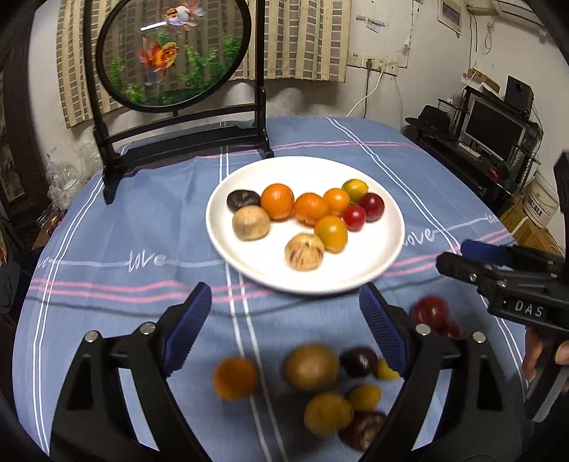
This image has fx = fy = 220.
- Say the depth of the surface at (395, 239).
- Its depth is about 239 millimeters.
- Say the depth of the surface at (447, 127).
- Its depth is about 887 millimeters.
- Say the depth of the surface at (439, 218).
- Its depth is about 298 millimeters.
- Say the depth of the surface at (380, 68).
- Its depth is about 892 millimeters.
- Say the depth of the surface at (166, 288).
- Its depth is about 200 millimeters.
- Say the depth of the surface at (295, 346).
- Its depth is about 176 millimeters.
